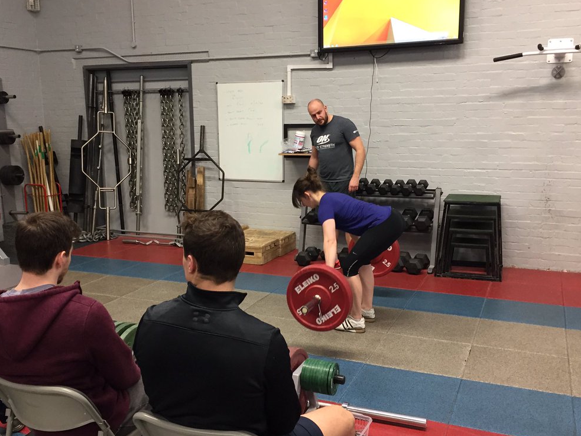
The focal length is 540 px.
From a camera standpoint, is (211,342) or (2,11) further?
(2,11)

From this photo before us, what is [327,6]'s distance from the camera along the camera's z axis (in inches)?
213

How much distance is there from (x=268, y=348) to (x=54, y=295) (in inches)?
27.4

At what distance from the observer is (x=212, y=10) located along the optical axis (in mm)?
6052

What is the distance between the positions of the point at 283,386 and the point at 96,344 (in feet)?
1.98

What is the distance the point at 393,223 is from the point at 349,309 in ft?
2.63

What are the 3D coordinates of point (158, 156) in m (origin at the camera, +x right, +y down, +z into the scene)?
(-1.64, -0.76, 6.72)

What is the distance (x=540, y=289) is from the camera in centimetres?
459

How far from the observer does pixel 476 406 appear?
2.73m

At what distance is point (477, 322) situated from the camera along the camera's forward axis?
3.84 metres

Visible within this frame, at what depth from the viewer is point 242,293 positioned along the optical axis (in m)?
1.45

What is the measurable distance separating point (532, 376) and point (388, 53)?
135 inches

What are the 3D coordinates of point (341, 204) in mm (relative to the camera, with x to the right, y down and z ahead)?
(318, -83, 3401)

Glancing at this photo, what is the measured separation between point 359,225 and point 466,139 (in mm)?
2223

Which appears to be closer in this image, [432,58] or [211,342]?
[211,342]

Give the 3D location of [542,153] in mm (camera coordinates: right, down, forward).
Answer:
(2284, -586, 4979)

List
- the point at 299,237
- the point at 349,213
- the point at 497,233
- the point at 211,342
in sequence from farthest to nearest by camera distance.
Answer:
the point at 299,237 → the point at 497,233 → the point at 349,213 → the point at 211,342

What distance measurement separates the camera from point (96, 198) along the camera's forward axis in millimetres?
6847

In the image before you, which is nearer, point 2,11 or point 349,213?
point 349,213

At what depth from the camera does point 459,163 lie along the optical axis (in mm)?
5259

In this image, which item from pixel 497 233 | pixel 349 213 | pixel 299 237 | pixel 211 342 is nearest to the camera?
pixel 211 342

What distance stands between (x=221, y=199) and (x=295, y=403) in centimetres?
473

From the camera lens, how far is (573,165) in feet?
16.1
